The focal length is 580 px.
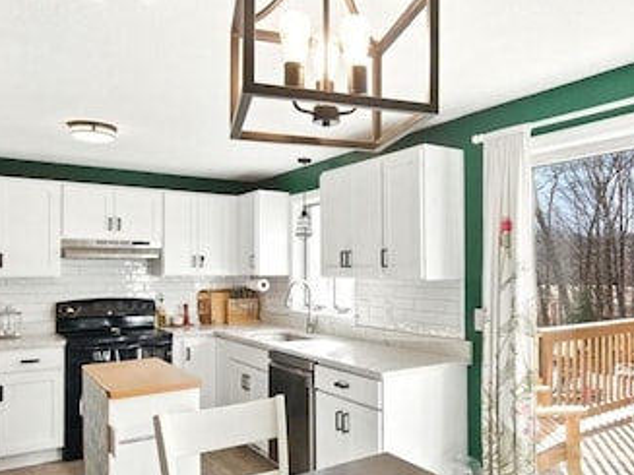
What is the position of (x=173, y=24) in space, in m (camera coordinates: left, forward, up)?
(0.52, 2.33, 0.79)

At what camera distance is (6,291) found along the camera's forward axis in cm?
513

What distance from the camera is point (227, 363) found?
5.08m

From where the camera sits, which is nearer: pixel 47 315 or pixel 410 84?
pixel 410 84

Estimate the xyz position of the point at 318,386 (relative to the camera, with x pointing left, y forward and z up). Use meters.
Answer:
(-0.03, 3.52, -0.91)

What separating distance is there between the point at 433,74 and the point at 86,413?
9.40 feet

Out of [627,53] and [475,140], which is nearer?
[627,53]

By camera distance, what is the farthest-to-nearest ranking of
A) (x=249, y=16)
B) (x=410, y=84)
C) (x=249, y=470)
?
(x=249, y=470) > (x=410, y=84) > (x=249, y=16)

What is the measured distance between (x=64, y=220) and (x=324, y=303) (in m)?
2.19

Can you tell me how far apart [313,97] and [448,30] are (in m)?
1.34

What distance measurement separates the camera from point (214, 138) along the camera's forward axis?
4241 millimetres

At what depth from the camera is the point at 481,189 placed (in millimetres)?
3241

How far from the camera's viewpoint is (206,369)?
206 inches

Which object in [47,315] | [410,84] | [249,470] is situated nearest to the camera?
[410,84]

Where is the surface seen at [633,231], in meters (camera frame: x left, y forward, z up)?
(-1.49, 2.56, 0.03)

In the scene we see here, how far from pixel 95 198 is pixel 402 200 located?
2.90 meters

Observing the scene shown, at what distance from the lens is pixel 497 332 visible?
2.91m

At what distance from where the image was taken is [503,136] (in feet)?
9.81

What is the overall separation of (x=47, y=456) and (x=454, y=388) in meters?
3.25

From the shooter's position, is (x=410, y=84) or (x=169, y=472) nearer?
(x=169, y=472)

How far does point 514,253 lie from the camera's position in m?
2.84

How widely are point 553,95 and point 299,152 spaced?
2270mm

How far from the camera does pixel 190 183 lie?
5919 millimetres
